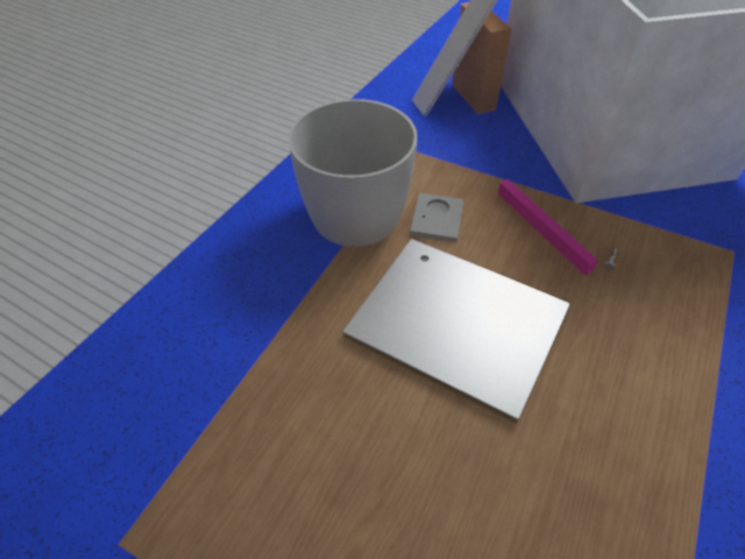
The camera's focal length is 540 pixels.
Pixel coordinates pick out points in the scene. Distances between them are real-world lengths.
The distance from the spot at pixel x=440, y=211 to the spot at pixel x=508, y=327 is 7.4 inches.
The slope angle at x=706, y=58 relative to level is 90 degrees.
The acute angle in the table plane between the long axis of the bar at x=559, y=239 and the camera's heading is 29 degrees.
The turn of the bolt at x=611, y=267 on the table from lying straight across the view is 62 degrees.
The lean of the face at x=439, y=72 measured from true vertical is 30 degrees.
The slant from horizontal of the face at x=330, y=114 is 89 degrees.
